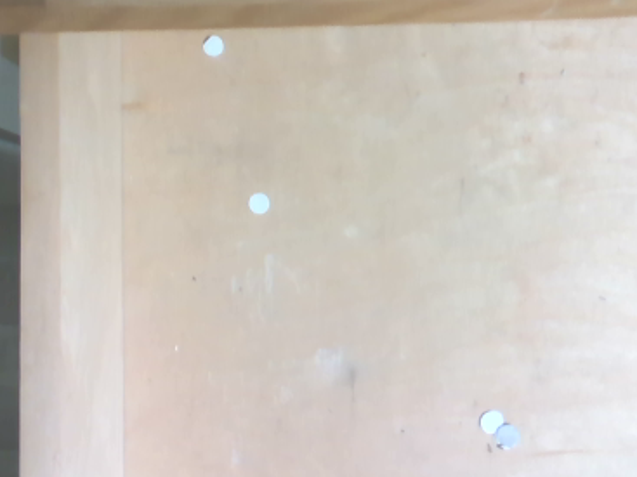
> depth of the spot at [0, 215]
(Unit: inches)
43.7 inches
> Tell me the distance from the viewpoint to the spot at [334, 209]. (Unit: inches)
14.4 inches
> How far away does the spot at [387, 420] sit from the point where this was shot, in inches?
14.4 inches
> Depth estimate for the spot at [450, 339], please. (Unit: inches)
14.4 inches
